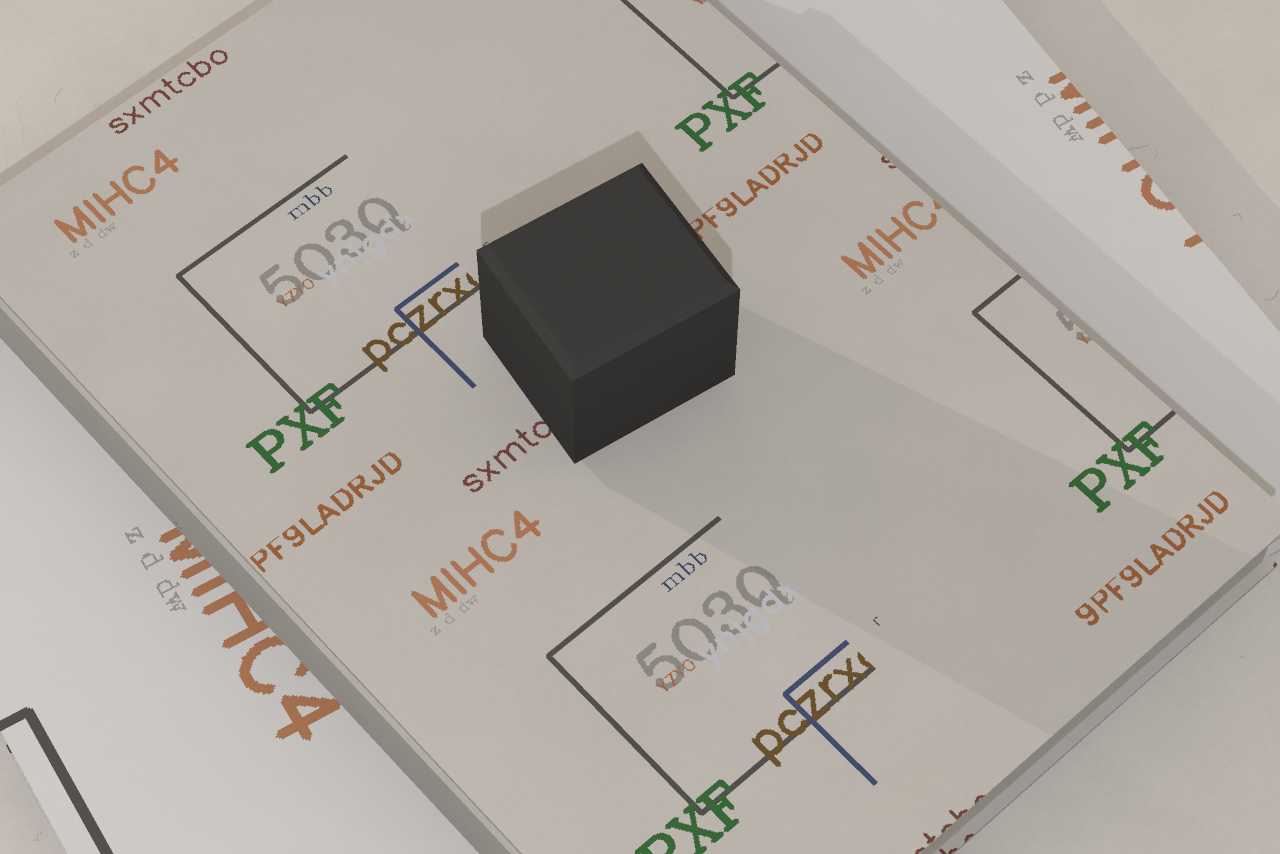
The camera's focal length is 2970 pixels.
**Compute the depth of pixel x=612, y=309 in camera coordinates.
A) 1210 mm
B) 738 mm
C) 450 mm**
C

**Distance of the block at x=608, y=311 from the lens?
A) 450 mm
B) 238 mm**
A

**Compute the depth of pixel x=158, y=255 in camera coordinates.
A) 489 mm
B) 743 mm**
A

